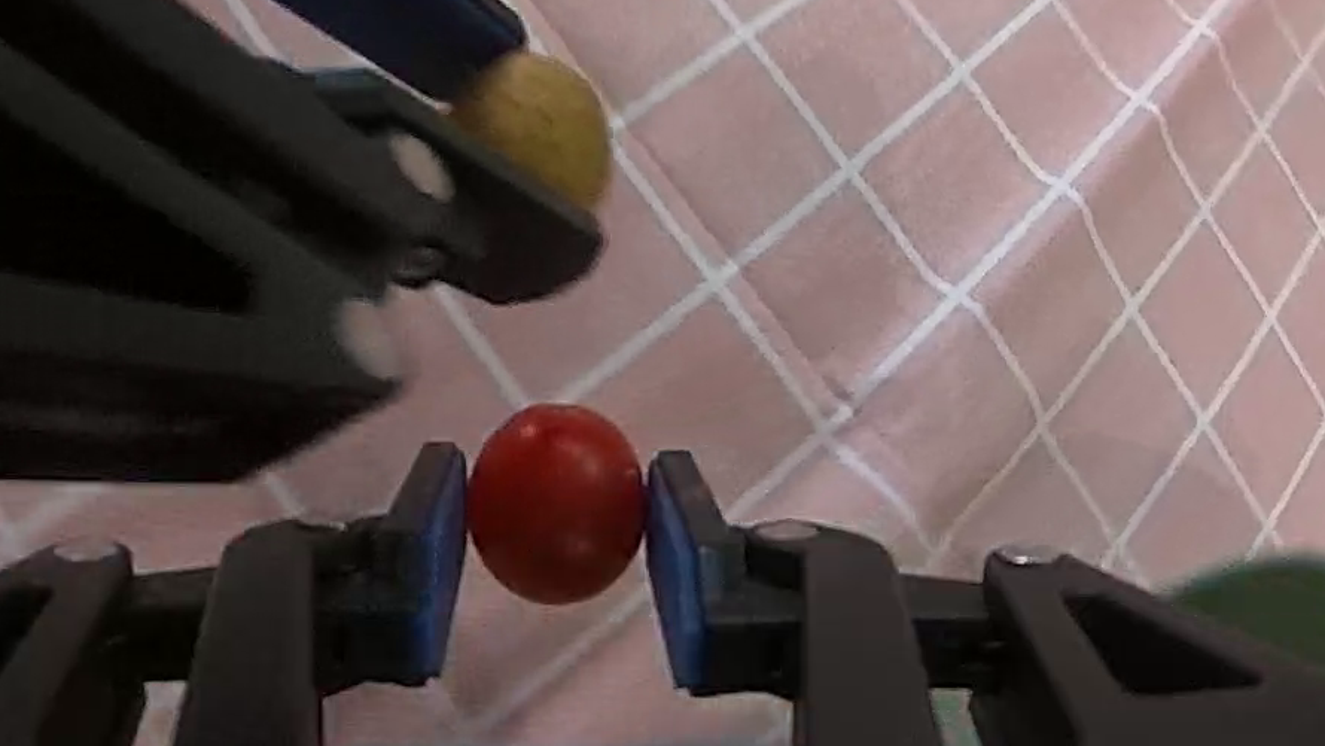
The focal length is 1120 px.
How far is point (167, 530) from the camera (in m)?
0.181
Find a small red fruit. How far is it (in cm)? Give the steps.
Location: (557, 483)
Edges: (556, 405), (556, 603)
Size in pixels = 603 − 405 = 198 px
True size ≈ 2.8 cm
Depth = focal length × true size ÷ size in pixels = 1120 × 2.8 ÷ 198 = 15.8 cm
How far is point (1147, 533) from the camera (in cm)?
23.4
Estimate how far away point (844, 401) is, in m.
0.223
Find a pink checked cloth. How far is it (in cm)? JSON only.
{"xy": [1069, 186], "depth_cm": 25.4}
